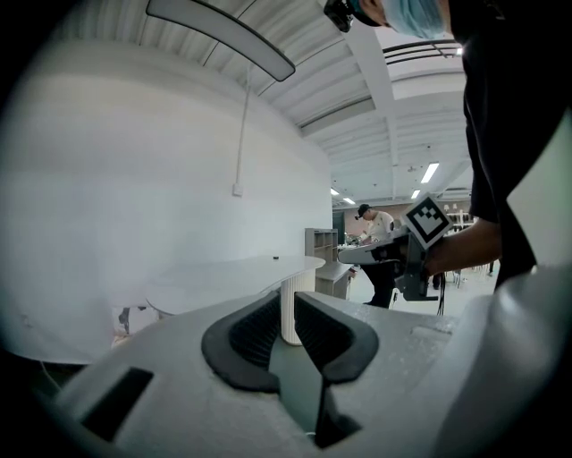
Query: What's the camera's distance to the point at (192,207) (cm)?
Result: 81.8 centimeters
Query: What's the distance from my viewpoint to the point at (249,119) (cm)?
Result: 117.2 centimeters
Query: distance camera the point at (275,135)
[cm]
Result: 146.1 centimeters
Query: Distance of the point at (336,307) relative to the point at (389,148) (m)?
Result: 3.340 meters
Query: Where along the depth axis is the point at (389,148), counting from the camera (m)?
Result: 2.116 meters
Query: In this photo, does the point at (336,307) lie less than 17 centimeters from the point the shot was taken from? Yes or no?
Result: yes
